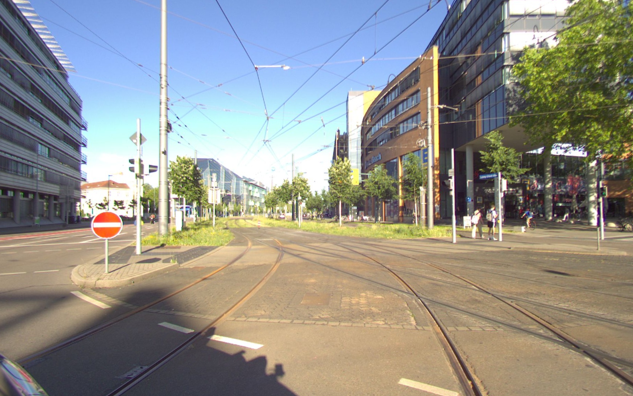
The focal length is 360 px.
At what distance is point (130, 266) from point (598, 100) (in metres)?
29.4

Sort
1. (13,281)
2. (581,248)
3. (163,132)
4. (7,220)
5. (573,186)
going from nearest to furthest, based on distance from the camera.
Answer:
(13,281) < (581,248) < (163,132) < (7,220) < (573,186)

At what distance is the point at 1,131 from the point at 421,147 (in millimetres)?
48987

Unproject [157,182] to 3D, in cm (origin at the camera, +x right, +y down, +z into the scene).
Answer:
(-841, -78, 1896)

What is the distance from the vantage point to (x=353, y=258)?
10.9 m

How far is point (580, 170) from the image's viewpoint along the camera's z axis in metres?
59.0

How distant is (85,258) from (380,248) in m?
9.95

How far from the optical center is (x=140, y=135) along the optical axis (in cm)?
1257

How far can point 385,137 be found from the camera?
63440mm

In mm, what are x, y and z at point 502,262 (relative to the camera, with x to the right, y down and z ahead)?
(4782, 1614, 9408)

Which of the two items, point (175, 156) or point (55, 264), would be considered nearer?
point (55, 264)

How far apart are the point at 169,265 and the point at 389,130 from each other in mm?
56488

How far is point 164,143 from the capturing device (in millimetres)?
19241

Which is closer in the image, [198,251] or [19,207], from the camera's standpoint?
[198,251]

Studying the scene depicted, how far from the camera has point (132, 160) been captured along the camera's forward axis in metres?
11.9

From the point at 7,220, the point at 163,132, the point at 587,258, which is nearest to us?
the point at 587,258

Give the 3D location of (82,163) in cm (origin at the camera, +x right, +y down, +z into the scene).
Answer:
(-4575, -653, 6958)

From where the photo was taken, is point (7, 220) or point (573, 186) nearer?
point (7, 220)

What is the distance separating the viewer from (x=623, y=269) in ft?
26.5

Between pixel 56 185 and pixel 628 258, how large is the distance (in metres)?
63.7

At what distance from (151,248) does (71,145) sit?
59344mm

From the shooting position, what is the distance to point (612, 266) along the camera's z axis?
8.31 meters

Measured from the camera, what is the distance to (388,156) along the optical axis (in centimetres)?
6215
